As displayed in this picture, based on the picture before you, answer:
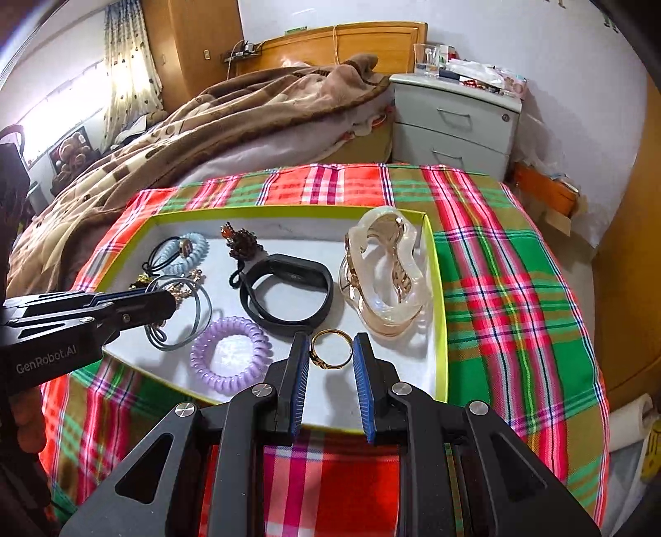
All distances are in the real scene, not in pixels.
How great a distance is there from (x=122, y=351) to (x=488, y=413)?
244 mm

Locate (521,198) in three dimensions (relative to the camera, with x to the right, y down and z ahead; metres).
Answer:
(0.728, -0.301, 0.725)

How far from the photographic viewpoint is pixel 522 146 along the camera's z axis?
2.093ft

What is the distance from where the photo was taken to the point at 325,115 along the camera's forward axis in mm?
524

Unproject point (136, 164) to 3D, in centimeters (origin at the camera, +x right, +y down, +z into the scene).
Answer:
(-61.5, -36.2, 58.1)

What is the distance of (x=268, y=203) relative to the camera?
0.258 metres

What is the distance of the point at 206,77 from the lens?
4.120ft

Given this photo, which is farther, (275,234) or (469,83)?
(469,83)

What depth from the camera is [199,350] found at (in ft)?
0.490

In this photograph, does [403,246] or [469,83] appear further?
[469,83]

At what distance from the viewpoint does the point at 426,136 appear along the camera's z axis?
0.664m

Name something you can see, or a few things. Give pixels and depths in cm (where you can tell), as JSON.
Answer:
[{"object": "grey nightstand", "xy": [454, 123], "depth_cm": 57.6}, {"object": "brown blanket", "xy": [206, 120]}, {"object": "gold ring", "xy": [330, 349]}, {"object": "plaid cloth", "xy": [516, 269], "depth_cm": 17.2}, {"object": "black wristband", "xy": [288, 293], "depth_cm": 18.1}, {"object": "purple coil tie", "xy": [229, 355]}]

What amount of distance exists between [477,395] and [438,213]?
0.170m

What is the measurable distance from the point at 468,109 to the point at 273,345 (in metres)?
0.758

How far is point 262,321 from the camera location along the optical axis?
15.3 centimetres

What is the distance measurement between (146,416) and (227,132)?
0.558 meters

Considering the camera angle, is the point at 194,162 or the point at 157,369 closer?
the point at 157,369

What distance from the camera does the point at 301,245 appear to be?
0.211 metres
